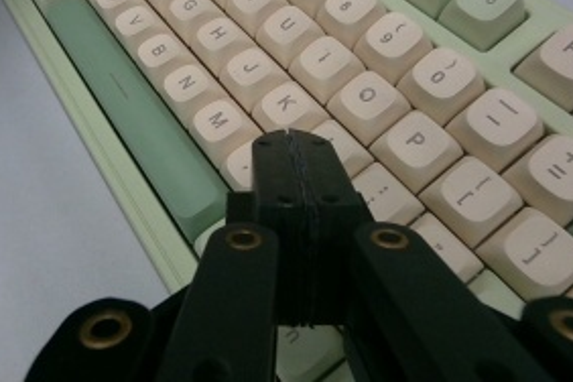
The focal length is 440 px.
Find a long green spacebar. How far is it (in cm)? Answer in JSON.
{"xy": [175, 167], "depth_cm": 13.2}
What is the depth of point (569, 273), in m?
0.096
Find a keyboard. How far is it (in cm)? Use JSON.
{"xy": [232, 17], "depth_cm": 16.0}
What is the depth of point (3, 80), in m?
0.201
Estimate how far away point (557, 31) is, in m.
0.118
